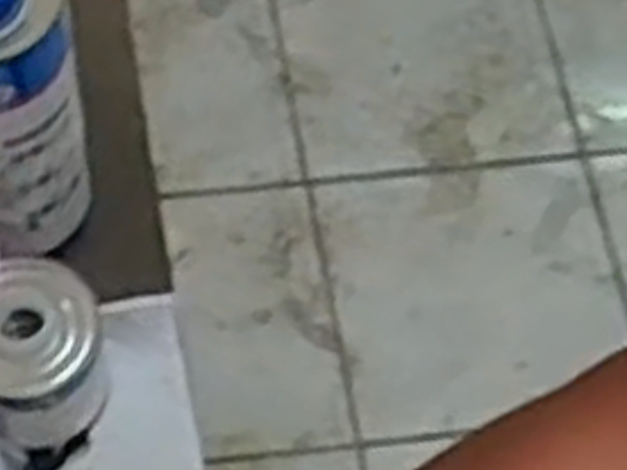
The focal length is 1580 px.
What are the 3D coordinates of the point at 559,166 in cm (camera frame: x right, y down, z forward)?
(26.1, -7.3, 172.7)

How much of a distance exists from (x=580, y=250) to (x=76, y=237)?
3.036 feet

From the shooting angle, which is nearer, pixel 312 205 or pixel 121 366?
pixel 121 366

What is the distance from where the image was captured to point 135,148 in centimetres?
89.5

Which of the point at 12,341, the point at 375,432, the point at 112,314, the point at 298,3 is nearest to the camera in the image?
the point at 12,341

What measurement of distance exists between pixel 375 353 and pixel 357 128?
0.886ft

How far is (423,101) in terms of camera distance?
5.774 ft

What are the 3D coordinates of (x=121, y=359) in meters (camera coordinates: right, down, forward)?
(-0.098, 0.064, 0.805)

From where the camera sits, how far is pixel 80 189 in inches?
32.49

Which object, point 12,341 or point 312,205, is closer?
point 12,341

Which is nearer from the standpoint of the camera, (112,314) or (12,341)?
(12,341)

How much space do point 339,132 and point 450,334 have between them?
0.868 feet

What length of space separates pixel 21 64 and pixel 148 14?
42.01 inches

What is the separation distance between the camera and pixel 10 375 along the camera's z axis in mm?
729

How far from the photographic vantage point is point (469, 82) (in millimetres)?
1782

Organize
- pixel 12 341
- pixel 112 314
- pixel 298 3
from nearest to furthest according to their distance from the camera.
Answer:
1. pixel 12 341
2. pixel 112 314
3. pixel 298 3

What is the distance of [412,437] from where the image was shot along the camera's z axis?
5.016ft

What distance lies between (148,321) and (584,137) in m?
1.021

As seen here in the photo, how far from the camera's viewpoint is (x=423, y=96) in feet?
5.779

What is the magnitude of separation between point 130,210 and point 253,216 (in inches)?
31.62

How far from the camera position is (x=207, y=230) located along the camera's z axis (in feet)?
5.437

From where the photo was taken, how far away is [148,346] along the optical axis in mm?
818

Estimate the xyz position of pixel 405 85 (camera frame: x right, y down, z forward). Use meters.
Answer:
(0.100, -0.165, 1.765)
